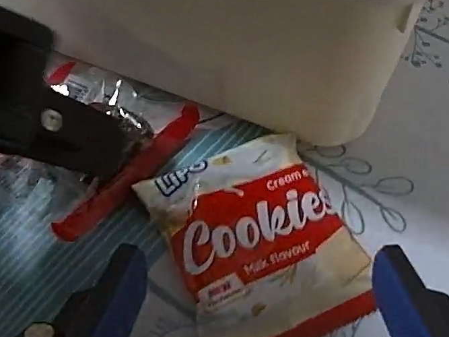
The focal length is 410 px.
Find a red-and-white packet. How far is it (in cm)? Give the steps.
Location: (274, 269)
Opposite edges: (185, 282), (341, 221)
Size in pixels = sqrt((341 - 185)^2 + (282 - 221)^2) = 168 px
True size: about 5.8 cm
Depth = focal length * true size / size in pixels = 410 * 5.8 / 168 = 14.2 cm
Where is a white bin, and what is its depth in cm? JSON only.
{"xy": [289, 44], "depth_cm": 13.0}
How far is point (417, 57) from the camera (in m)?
0.218
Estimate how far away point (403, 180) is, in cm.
16.9
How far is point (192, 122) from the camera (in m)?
0.176
